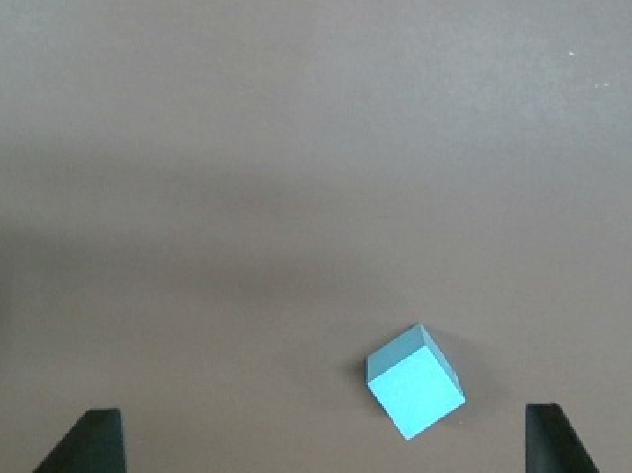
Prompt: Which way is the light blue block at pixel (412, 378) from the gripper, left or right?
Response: Should be right.

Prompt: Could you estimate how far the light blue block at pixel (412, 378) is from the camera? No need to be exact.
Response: 55 cm.

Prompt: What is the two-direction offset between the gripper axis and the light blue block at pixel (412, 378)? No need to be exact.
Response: You'd move 5 cm right and 16 cm down.

